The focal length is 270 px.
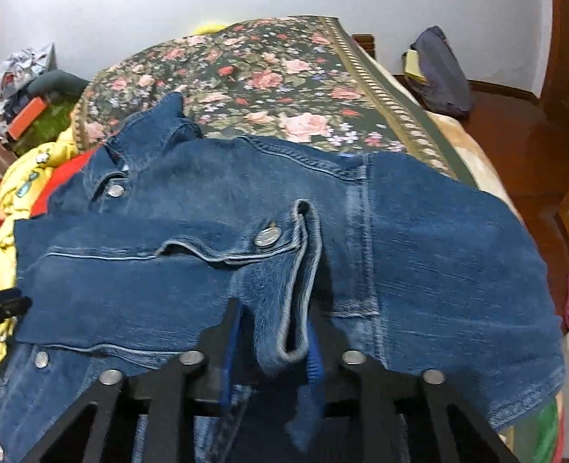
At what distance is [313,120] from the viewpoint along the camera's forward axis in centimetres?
28.0

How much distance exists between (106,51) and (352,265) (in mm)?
1814

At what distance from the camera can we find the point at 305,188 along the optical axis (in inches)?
7.83

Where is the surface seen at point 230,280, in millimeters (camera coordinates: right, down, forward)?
(-32, 29, 156)

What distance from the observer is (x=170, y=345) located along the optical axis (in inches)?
5.20

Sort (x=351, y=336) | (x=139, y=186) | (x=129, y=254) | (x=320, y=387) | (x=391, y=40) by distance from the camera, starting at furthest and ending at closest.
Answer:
(x=391, y=40) → (x=139, y=186) → (x=129, y=254) → (x=351, y=336) → (x=320, y=387)

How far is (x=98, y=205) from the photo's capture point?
0.260 m

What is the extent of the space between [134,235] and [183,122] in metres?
0.130

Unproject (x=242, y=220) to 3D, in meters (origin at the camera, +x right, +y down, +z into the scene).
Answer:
(-0.031, -0.009, 0.195)

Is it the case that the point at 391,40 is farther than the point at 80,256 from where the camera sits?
Yes

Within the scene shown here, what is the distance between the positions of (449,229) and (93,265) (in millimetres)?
278

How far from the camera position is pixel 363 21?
1.038m

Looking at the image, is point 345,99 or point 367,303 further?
point 345,99

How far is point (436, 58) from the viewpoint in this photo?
0.960 meters

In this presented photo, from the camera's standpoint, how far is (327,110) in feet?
0.954

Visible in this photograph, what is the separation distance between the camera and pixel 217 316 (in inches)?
5.58

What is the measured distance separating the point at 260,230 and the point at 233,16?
1.438 meters

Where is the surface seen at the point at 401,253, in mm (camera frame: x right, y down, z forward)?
(72, 13, 152)

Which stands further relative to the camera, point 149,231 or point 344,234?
point 149,231

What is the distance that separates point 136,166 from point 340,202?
0.236 meters

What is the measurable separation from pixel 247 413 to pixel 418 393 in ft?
0.291

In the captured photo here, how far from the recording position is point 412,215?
0.549 ft

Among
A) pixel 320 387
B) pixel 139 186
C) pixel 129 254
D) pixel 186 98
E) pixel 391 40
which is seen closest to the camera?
pixel 320 387
